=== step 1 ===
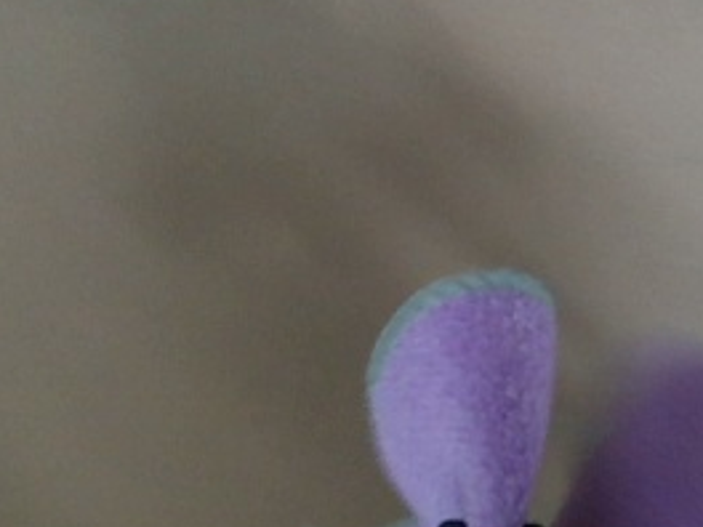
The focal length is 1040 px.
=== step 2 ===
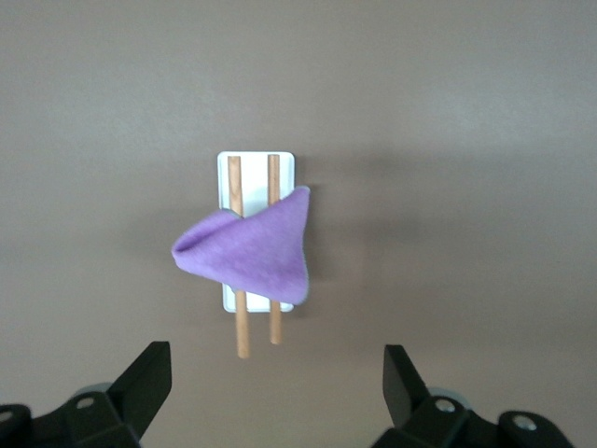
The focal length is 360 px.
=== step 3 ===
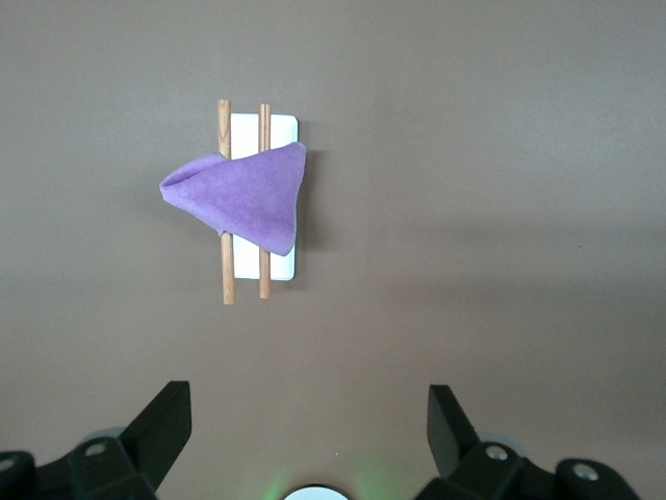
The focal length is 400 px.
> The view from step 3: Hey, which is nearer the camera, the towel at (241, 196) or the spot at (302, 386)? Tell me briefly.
The towel at (241, 196) is closer.
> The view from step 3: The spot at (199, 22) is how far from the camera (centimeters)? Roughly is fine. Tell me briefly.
Depth: 55 centimetres.
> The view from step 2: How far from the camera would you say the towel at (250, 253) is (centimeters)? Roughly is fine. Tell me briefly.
About 39 centimetres from the camera.
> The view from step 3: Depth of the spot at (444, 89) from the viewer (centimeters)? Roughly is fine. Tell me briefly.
Roughly 56 centimetres from the viewpoint.
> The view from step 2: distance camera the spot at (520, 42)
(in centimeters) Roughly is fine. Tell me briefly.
Looks like 49 centimetres.
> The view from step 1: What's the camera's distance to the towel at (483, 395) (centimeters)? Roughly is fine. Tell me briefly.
I'd estimate 17 centimetres.
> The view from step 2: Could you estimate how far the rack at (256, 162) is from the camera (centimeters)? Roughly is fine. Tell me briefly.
It's about 51 centimetres away.
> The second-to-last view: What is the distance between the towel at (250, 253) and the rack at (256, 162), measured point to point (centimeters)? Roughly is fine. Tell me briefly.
Around 17 centimetres, point to point.
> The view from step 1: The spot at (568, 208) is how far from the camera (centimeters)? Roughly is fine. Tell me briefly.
Roughly 36 centimetres from the viewpoint.
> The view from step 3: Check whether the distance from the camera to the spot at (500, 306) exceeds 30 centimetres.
Yep
